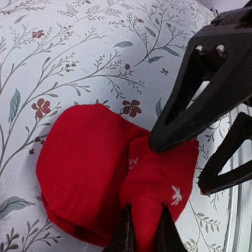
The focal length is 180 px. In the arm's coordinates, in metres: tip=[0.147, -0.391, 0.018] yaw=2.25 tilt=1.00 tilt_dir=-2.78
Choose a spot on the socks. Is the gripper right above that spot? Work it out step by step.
Socks: at (83, 168)
Spot straight below the gripper: (145, 213)
Gap right in the image ≈ -0.036 m
Gap up in the image ≈ 0.025 m
Image right, in the arm's axes = (cos(yaw), sin(yaw)) = (cos(2.25), sin(2.25)) = (-0.628, 0.778)
Image up, in the arm's axes = (-sin(yaw), cos(yaw)) = (-0.778, -0.628)
Move = gap right · image right + gap up · image up = -0.036 · (-0.628, 0.778) + 0.025 · (-0.778, -0.628) = (0.003, -0.044) m
New position = tip + move = (0.147, -0.391) + (0.003, -0.044) = (0.150, -0.435) m
Distance to move = √(0.003² + (-0.044)²) = 0.044 m
Lined up (within 0.02 m)? 0.044 ≥ 0.02, so no
